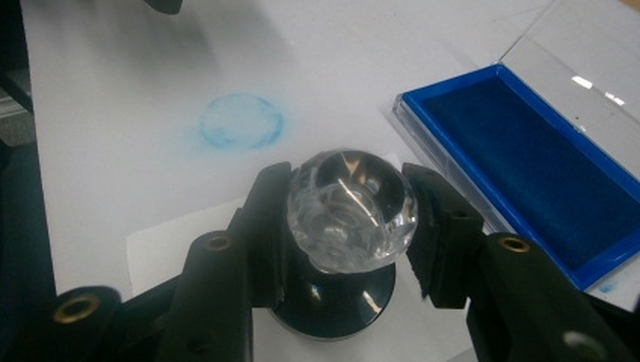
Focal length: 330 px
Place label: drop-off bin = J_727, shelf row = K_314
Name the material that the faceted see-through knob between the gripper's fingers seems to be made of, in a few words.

Clear plastic or glass

From this vantage point, how far off is the spot at pixel <613, 186>, in mm? Digits only.

176

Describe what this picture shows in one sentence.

A black gripper holds a clear, round knob on a shiny black base above a white surface, with an open blue ink pad to the right and a faint blue ink mark behind it.

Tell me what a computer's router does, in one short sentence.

A router passes data between different networks, such as a home network and the internet.

Of the two, the spot at pixel <350, 207> and the spot at pixel <477, 62>, which one is farther back?

spot at pixel <477, 62>

Camera distance of the spot at pixel <206, 343>, in mm? Digits only.

48

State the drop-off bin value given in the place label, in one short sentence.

The drop-off bin is J_727.

Work out which of the spot at pixel <418, 32> and the spot at pixel <589, 281> is closer to the camera.

spot at pixel <589, 281>

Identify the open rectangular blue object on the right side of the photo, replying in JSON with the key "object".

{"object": "ink pad"}

